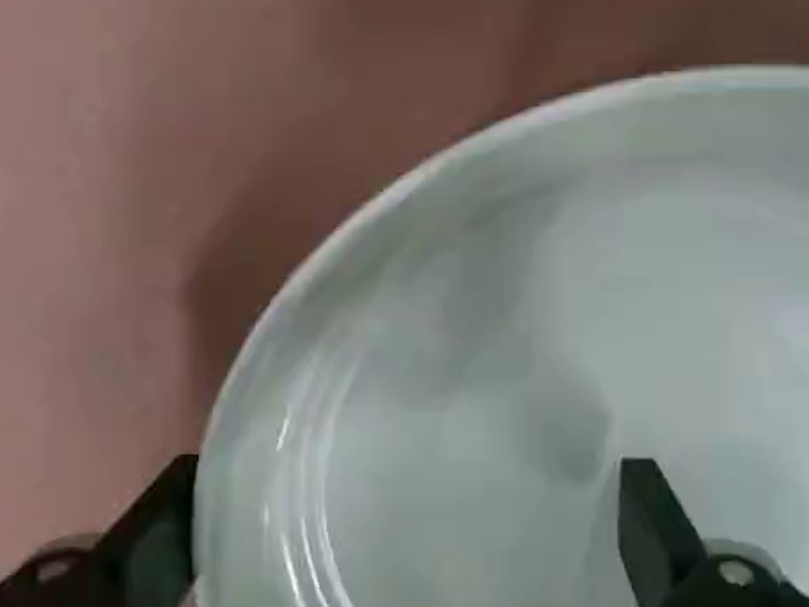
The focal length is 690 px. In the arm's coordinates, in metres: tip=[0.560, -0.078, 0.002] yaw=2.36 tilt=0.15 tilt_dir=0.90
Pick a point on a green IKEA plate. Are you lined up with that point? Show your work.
Green IKEA plate: pixel (632, 396)
Going straight down, the gripper lands at: (420, 467)
Gap right in the picture ≈ 0.047 m
Gap up in the picture ≈ 0.020 m
Picture right, in the arm's axes = (cos(yaw), sin(yaw)) = (cos(2.36), sin(2.36)) = (-0.710, 0.704)
Picture up, in the arm's axes = (-sin(yaw), cos(yaw)) = (-0.704, -0.710)
Move = gap right × picture right + gap up × picture up = 0.047 × (-0.710, 0.704) + 0.020 × (-0.704, -0.710) = (-0.047, 0.019) m
New position = tip + move = (0.560, -0.078) + (-0.047, 0.019) = (0.513, -0.059) m
Distance to move = √((-0.047)² + 0.019²) = 0.051 m
Lined up (within 0.02 m)? 0.051 ≥ 0.02, so no
